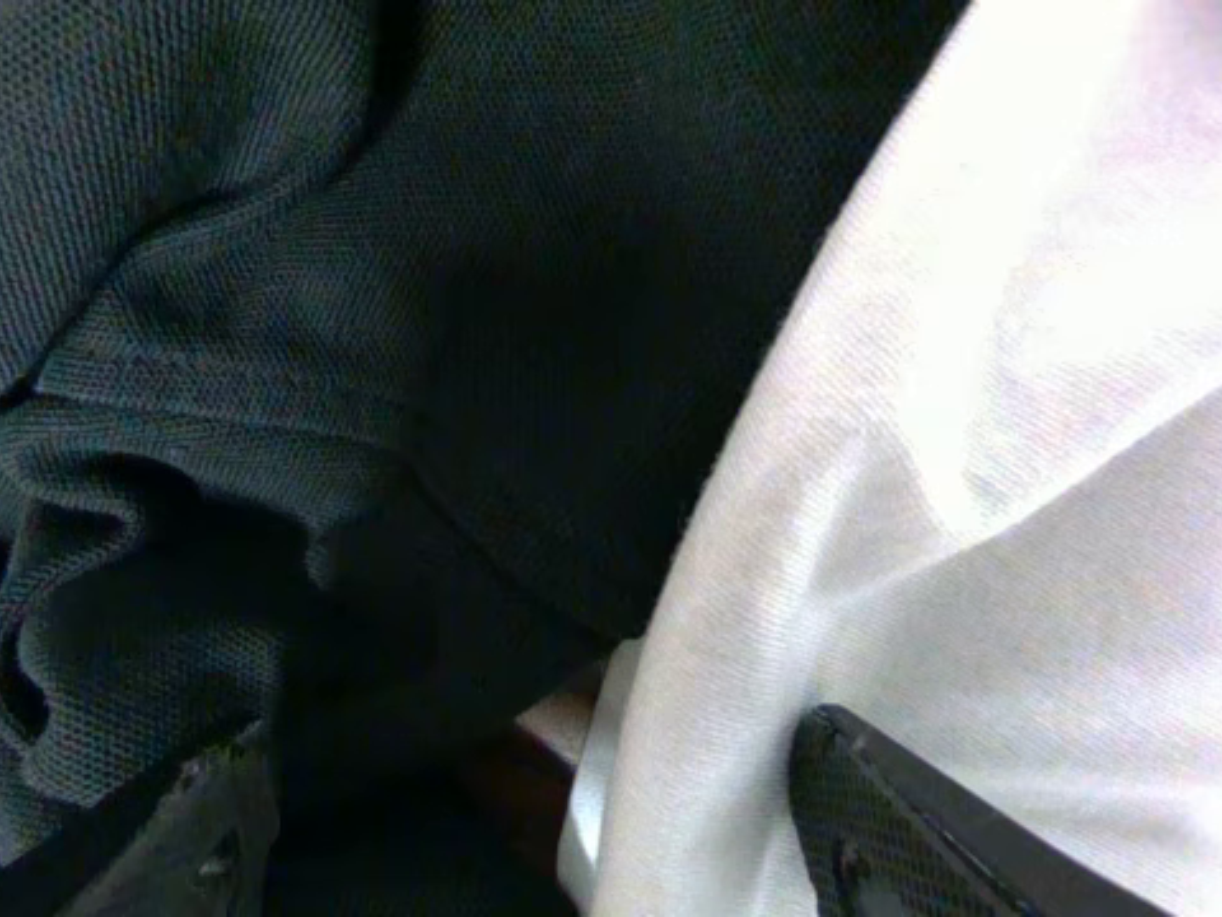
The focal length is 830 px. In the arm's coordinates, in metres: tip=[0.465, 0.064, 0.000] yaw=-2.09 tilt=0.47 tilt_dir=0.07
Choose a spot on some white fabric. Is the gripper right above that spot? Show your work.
White fabric: at (1017, 548)
Going straight down, the gripper lands at: (543, 733)
Gap right in the image ≈ 0.050 m
Gap up in the image ≈ 0.027 m
Image right, in the arm's axes = (cos(yaw), sin(yaw)) = (cos(-2.09), sin(-2.09)) = (-0.496, -0.868)
Image up, in the arm's axes = (-sin(yaw), cos(yaw)) = (0.868, -0.496)
Move = gap right · image right + gap up · image up = 0.050 · (-0.496, -0.868) + 0.027 · (0.868, -0.496) = (-0.001, -0.057) m
Goal = tip + move = (0.465, 0.064) + (-0.001, -0.057) = (0.464, 0.007) m
Distance to move = √((-0.001)² + (-0.057)²) = 0.057 m
Lined up (within 0.02 m)? 0.057 ≥ 0.02, so no
